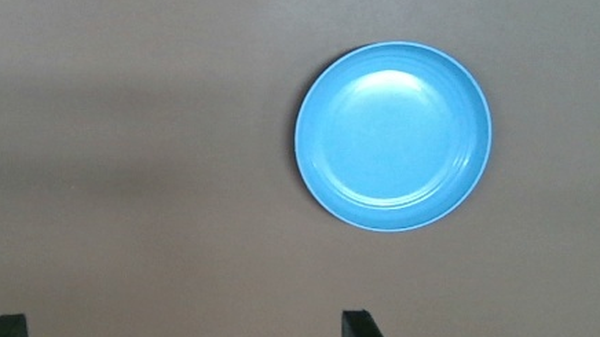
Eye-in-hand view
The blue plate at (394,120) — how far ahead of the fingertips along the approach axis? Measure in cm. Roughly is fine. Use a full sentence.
The forward offset of the blue plate at (394,120) from the gripper's fingertips along the tool axis is 39 cm.
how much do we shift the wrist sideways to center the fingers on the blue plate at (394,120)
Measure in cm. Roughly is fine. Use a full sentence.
To be in line with the blue plate at (394,120), the fingertips should slide 19 cm to the right.
